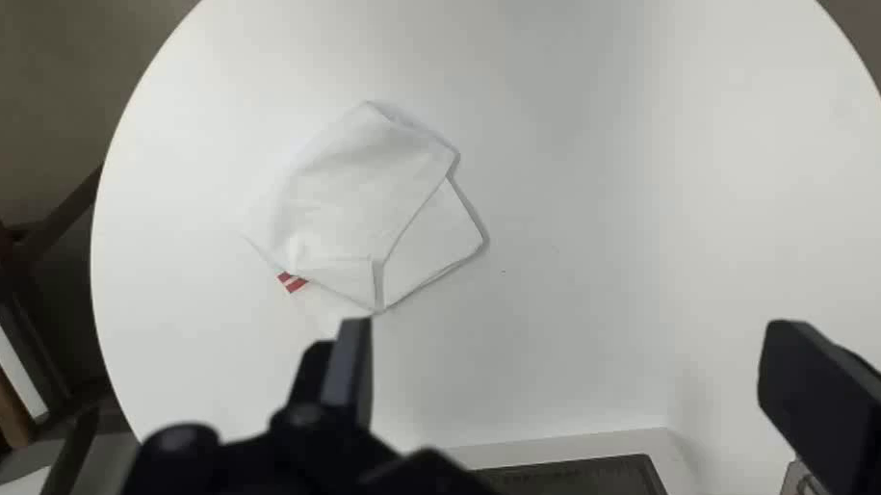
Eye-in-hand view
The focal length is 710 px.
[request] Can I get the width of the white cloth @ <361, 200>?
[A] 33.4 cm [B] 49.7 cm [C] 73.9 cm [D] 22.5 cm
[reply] [D]
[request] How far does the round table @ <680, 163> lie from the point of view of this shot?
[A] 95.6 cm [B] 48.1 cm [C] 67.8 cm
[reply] [C]
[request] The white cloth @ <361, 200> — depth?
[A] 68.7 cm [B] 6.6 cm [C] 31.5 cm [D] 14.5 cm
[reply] [A]
